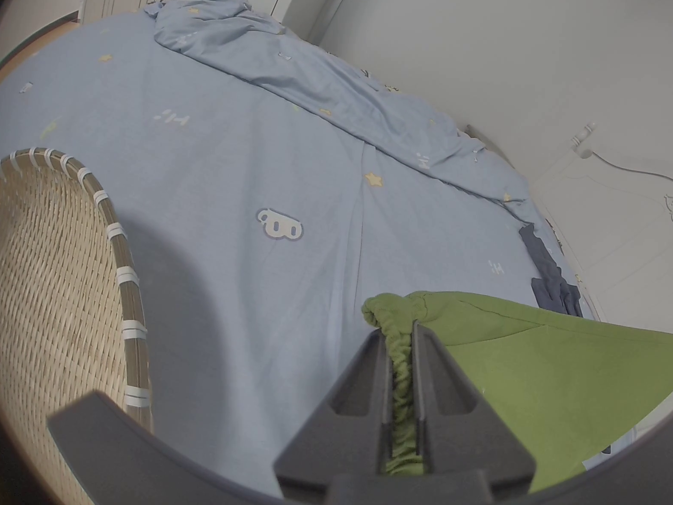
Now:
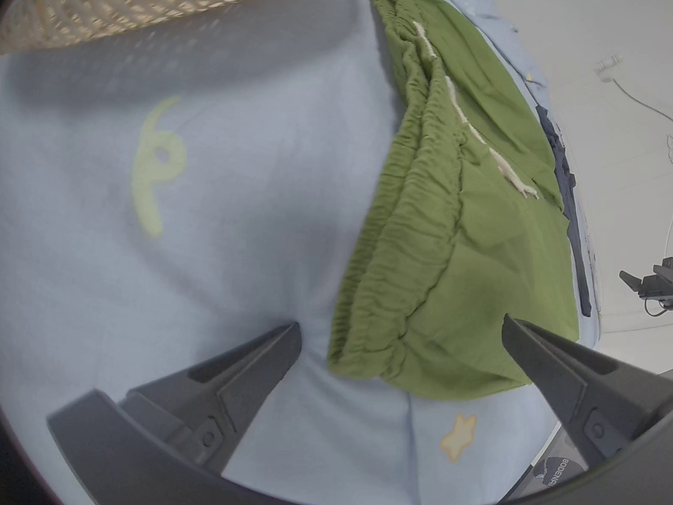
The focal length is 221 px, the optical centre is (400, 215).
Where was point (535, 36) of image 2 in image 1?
[505, 126]
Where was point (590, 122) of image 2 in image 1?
[581, 208]
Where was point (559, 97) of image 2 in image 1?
[543, 187]
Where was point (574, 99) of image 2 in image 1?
[559, 186]
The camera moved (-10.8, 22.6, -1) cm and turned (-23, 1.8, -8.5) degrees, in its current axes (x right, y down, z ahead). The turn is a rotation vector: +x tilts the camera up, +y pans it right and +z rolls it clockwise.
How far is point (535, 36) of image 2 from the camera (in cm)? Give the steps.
Same point in image 1: (505, 126)
Lens distortion: too large to triangulate
Depth ~ 122.0 cm
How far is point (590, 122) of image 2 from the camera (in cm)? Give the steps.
Same point in image 1: (581, 208)
Lens distortion: too large to triangulate
Depth ~ 90.1 cm
